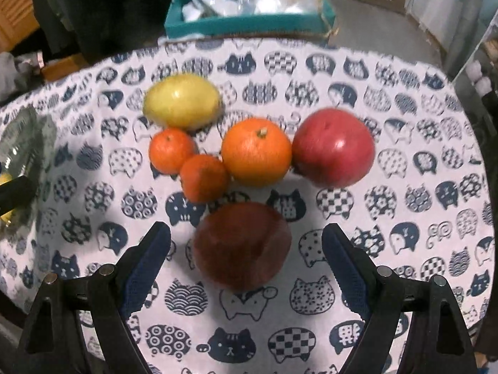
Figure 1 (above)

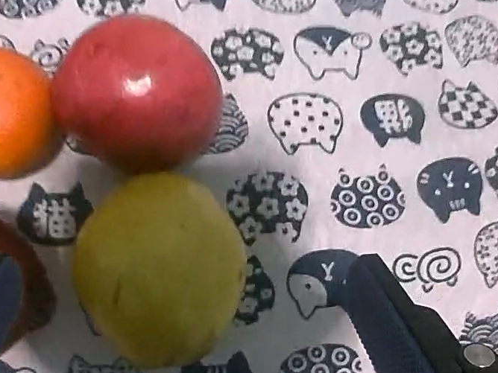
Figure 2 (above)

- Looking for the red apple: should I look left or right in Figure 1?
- right
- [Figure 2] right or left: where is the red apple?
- left
